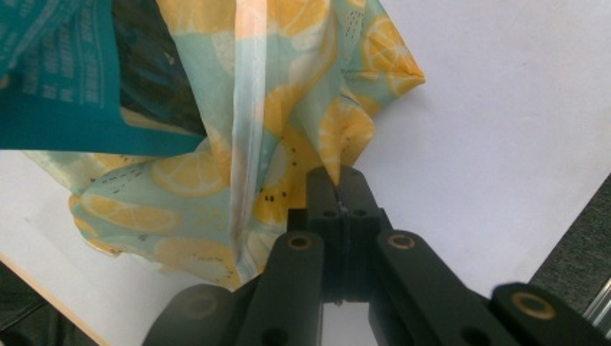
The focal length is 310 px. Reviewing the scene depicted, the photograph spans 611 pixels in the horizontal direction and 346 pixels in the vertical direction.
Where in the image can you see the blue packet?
(65, 80)

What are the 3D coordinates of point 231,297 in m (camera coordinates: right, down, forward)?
(-0.014, 0.023, 0.057)

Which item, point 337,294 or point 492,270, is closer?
point 337,294

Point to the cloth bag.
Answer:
[288, 130]

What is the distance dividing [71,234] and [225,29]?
0.840ft

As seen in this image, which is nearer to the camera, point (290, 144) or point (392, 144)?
point (290, 144)

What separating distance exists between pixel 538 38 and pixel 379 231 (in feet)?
0.688

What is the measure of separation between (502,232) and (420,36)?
0.144m

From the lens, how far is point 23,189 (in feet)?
0.840

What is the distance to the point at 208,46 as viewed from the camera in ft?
0.260

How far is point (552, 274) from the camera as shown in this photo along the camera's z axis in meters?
0.954

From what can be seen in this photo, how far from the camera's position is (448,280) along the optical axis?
5.8cm

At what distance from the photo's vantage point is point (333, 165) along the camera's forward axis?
10.8 cm

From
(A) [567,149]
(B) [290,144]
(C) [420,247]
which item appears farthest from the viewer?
(A) [567,149]

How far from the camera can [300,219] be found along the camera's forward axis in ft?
0.304

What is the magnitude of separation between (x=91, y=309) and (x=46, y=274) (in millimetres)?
48

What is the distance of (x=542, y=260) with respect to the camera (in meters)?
0.204

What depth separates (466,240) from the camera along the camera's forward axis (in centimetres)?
21.1

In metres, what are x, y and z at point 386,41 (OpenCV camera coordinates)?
(0.046, -0.074, 0.175)
